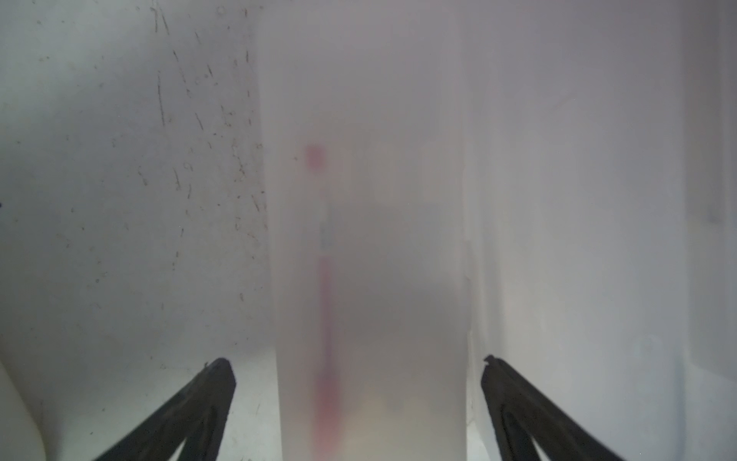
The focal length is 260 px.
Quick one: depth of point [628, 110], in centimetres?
10.2 cm.
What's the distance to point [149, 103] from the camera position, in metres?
0.114 m.
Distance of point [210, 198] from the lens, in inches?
4.6 in.
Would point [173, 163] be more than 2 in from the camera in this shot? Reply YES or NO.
YES.
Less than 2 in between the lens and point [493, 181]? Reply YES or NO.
NO.
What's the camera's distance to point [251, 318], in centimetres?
11.9 cm.
